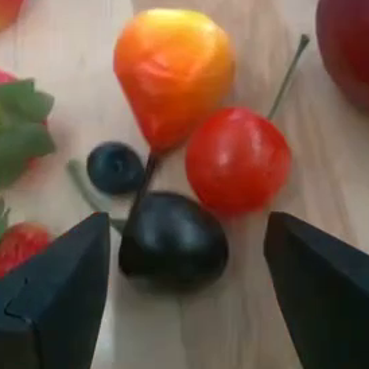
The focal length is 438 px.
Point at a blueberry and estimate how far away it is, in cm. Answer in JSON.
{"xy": [116, 166], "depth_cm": 11.9}
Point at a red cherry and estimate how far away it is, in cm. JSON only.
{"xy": [237, 162], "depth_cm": 10.2}
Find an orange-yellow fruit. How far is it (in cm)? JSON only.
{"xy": [172, 64], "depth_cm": 10.9}
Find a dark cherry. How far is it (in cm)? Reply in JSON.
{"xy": [171, 240], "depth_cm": 10.1}
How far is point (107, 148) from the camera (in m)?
0.120
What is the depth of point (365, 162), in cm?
11.4
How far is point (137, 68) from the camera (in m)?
0.111
